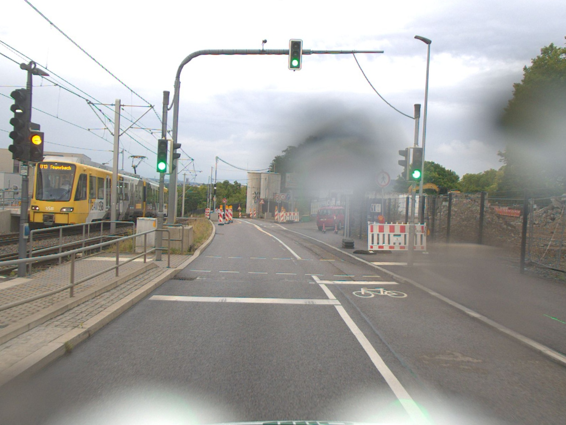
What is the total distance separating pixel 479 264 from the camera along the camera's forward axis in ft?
54.3

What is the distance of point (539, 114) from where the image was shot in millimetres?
71405

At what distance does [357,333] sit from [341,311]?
1498 millimetres

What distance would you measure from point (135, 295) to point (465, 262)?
1126 centimetres

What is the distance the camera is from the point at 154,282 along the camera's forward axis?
1074 cm

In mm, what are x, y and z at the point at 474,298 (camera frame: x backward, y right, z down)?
(-9835, 3293, 1407)

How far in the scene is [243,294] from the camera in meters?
10.2

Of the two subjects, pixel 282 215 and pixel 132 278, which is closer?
pixel 132 278

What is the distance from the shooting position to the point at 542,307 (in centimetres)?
898

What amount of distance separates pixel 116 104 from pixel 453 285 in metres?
26.9

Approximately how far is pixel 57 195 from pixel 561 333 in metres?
26.2

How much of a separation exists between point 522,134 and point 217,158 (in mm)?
40859

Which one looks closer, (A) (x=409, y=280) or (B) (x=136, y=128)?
(A) (x=409, y=280)

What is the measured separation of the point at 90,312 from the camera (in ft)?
24.7

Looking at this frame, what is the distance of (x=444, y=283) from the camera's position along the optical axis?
1167 centimetres

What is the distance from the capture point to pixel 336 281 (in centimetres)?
1255

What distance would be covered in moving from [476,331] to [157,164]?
1026cm

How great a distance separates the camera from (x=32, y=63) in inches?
467

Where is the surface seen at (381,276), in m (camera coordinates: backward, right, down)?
(-13.76, 2.36, 1.45)

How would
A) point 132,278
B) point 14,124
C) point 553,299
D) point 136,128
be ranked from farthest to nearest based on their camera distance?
point 136,128, point 14,124, point 132,278, point 553,299

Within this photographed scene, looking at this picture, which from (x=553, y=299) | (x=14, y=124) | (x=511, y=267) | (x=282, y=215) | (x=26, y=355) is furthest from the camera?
(x=282, y=215)

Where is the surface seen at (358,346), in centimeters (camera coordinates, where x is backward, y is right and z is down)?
(-663, 88, 148)

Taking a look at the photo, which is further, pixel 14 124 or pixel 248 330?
pixel 14 124
